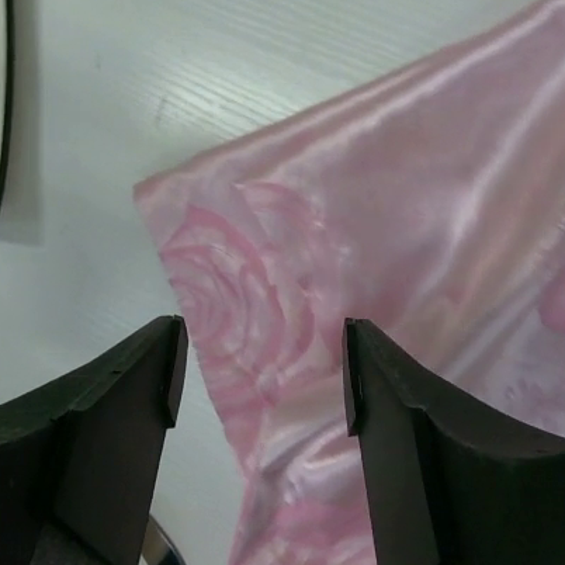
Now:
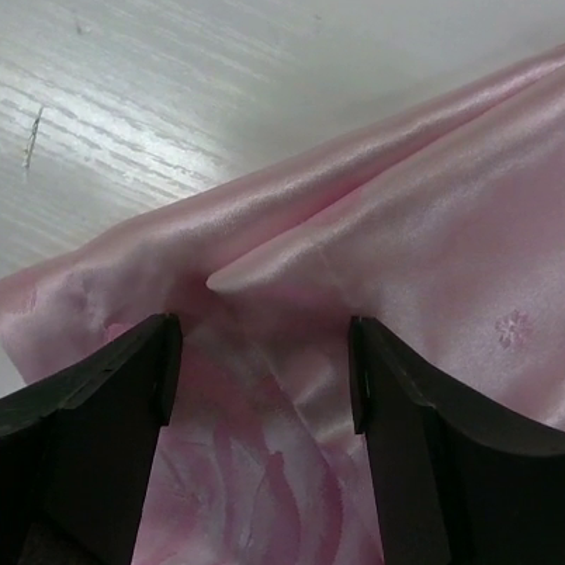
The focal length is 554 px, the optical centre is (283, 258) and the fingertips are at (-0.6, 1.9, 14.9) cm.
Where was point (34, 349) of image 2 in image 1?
[154, 214]
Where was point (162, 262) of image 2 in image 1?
[216, 173]
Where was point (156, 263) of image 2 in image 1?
[213, 174]
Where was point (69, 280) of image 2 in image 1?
[171, 181]
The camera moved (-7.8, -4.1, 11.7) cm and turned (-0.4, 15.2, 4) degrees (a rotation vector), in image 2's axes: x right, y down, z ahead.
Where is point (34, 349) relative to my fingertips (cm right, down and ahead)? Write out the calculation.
Same point in image 1: (154, 214)
Lens distortion: small
With the camera's turn undone = (154, 214) rotated by (0.4, -15.2, -4) degrees = (-19, 221)
Disparity in y = 221 - 349 = -128 px
Pixels from centre = 221 - 258 = -37 px
Depth = (focal length * move down - pixels from centre * move ahead) / disparity = (554 * (-4.1) - (-37) * 11.7) / (-128) = (-2271.4 - (-432.9)) / (-128) = -1838.5 / (-128) = 14.4 cm
Right of the camera = (x - centre x) * depth / focal length = (34 - 283) * 14.4 / 554 = -6.5 cm
Down from the camera = (y - centre y) * depth / focal length = (349 - 258) * 14.4 / 554 = 2.4 cm
From the fingertips = (right, down, depth) - fingertips = (-6.5, 2.4, 14.4) - (-0.6, 1.9, 14.9) = (-5.9, 0.5, -0.5) cm
Would the fingertips close on that exact spot? no
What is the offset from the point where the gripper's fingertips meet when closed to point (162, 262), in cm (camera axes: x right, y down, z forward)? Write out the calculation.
Same point in image 1: (216, 173)
Lens distortion: small
With the camera's turn undone = (216, 173) rotated by (0.4, -15.2, -4) degrees = (51, 173)
Disparity in x = 51 - 162 = -111 px
Pixels from centre = 51 - 283 = -232 px
Depth = (focal length * move right - pixels from centre * move ahead) / disparity = (554 * (-7.8) - (-232) * 11.7) / (-111) = (-4321.2 - (-2714.4)) / (-111) = -1606.8 / (-111) = 14.5 cm
Right of the camera = (x - centre x) * depth / focal length = (162 - 283) * 14.5 / 554 = -3.2 cm
Down from the camera = (y - centre y) * depth / focal length = (262 - 258) * 14.5 / 554 = 0.1 cm
From the fingertips = (right, down, depth) - fingertips = (-3.2, 0.1, 14.5) - (-0.6, 1.9, 14.9) = (-2.6, -1.8, -0.4) cm
Would the fingertips close on that exact spot? maybe
